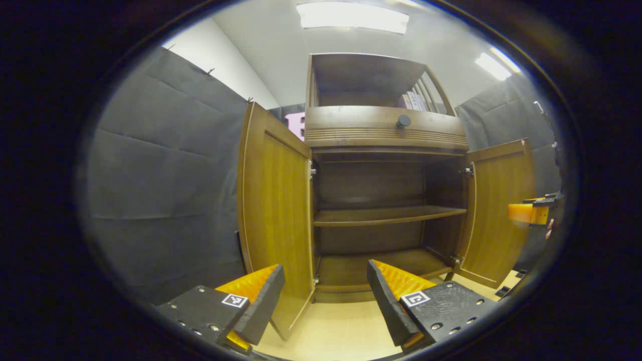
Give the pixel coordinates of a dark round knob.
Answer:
(403, 120)

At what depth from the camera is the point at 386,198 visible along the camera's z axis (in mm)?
203
